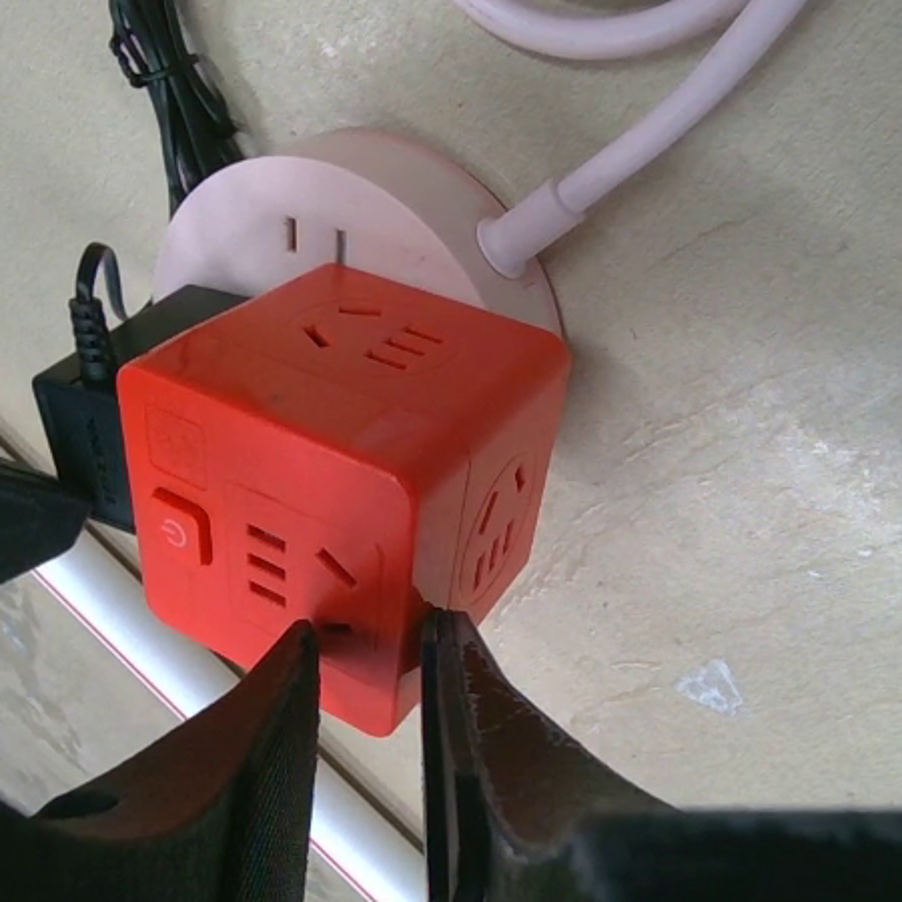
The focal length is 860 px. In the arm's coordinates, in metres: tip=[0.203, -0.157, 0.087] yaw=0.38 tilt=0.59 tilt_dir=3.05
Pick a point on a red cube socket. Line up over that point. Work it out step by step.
Red cube socket: at (345, 415)
Going straight down, the gripper lands at: (386, 629)
Gap right in the image ~ -0.009 m
Gap up in the image ~ 0.037 m
Image right, in the arm's axes = (cos(yaw), sin(yaw)) = (cos(0.38), sin(0.38)) = (0.929, 0.371)
Image up, in the arm's axes = (-sin(yaw), cos(yaw)) = (-0.371, 0.929)
Move = gap right * image right + gap up * image up = -0.009 * (0.929, 0.371) + 0.037 * (-0.371, 0.929) = (-0.022, 0.031) m
Target = tip + move = (0.203, -0.157) + (-0.022, 0.031) = (0.181, -0.126) m
Distance to move = sqrt((-0.022)**2 + 0.031**2) = 0.038 m
Lined up to begin with (within 0.02 m)? 0.038 >= 0.02, so no
